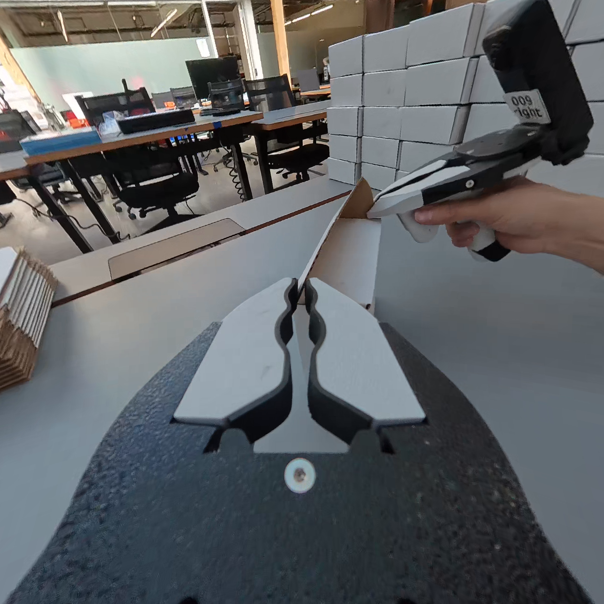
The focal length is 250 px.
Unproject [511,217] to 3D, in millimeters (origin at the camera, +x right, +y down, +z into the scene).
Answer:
(184, -74, 223)

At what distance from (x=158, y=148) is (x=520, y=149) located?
5.927ft

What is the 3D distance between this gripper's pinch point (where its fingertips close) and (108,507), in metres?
0.113

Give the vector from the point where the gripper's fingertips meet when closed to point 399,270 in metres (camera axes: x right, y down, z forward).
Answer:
(0.142, -0.036, 0.228)

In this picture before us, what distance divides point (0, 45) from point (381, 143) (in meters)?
6.404

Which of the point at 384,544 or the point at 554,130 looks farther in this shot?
the point at 554,130

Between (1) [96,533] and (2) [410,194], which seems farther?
(2) [410,194]

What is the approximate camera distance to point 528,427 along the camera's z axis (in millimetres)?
200

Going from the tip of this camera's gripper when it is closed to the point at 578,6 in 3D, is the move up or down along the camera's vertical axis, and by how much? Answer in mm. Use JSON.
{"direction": "up", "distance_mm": 320}

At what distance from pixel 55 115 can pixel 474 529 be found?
464.9cm

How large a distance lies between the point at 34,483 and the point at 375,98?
0.735 meters

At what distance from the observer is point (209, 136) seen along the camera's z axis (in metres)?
1.592

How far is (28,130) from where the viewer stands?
2.488m

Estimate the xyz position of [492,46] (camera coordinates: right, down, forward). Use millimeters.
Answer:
(147, -197, 195)

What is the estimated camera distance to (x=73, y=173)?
1454mm

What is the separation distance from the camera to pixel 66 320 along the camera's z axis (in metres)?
0.359

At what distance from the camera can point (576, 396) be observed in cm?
21.4

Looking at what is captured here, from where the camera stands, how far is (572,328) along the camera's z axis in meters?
0.265

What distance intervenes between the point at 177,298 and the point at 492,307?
0.415m

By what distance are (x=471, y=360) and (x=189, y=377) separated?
0.269 metres

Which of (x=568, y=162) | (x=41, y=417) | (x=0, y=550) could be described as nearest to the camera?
(x=0, y=550)

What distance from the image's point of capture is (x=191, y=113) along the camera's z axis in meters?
1.518

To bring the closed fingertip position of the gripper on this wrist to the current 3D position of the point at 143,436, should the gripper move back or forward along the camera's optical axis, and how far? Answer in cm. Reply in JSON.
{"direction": "back", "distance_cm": 8.4}

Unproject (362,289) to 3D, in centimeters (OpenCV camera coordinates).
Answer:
(4.2, -0.9, 17.8)

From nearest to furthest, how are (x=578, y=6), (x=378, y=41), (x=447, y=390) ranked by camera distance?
(x=447, y=390) < (x=578, y=6) < (x=378, y=41)

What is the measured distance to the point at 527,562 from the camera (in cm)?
4.0

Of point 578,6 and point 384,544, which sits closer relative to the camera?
point 384,544
